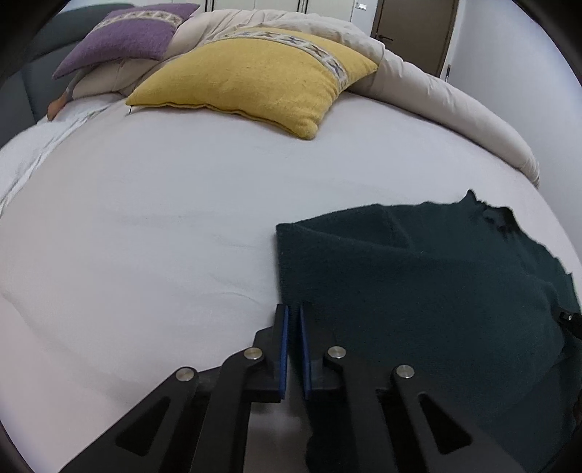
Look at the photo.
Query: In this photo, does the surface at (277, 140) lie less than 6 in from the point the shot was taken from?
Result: No.
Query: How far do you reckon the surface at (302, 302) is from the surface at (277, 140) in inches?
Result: Around 7.5 in.
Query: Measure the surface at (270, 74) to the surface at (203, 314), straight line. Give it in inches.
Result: I'd say 11.8 in.
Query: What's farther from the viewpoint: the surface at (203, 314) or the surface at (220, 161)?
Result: It would be the surface at (220, 161).
